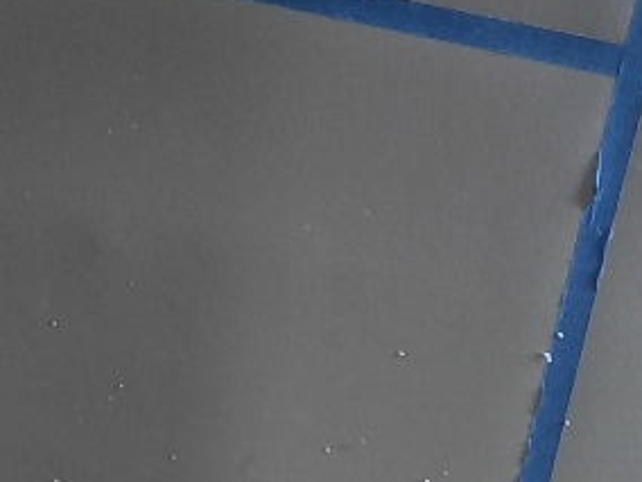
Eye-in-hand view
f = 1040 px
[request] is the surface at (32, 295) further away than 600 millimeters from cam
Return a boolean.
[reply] false
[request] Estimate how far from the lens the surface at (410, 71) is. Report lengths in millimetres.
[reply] The depth is 335 millimeters.
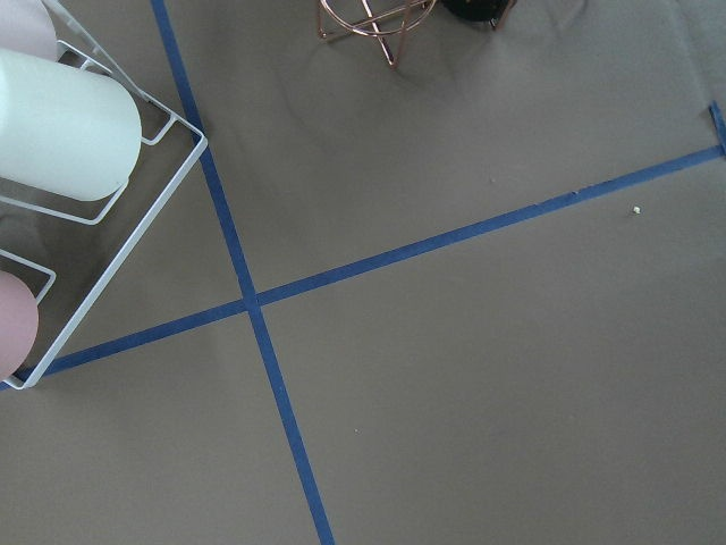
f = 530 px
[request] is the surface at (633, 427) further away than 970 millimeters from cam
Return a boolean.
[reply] false
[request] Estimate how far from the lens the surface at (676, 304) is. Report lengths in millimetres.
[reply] The depth is 417 millimeters.
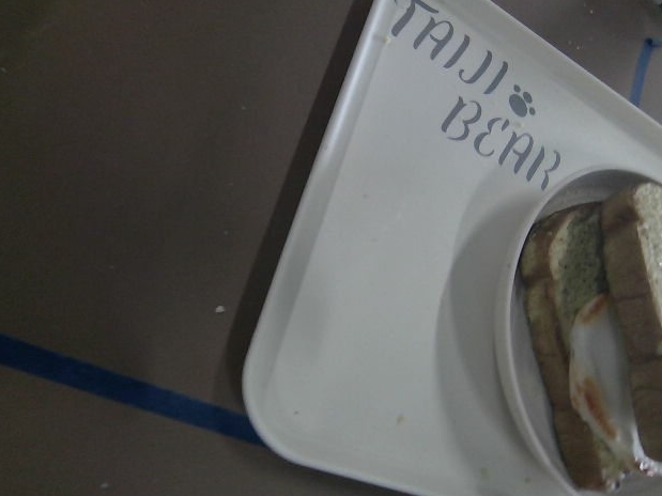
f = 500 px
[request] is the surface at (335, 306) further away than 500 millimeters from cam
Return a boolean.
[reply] false
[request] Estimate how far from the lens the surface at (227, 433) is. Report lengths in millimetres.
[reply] The depth is 200 millimeters.
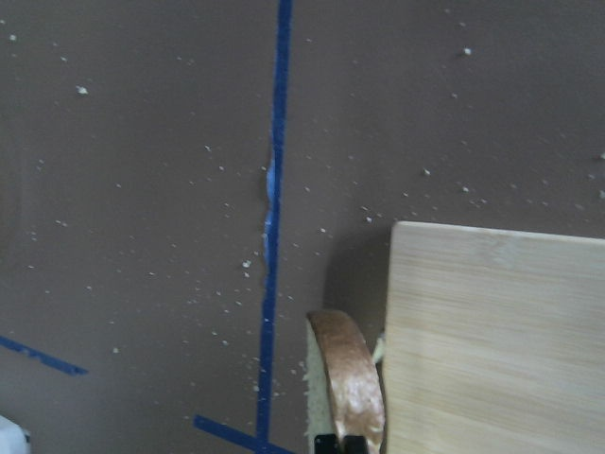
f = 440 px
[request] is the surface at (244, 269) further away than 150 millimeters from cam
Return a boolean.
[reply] true
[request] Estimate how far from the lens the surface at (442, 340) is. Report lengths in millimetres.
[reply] The depth is 217 millimeters.
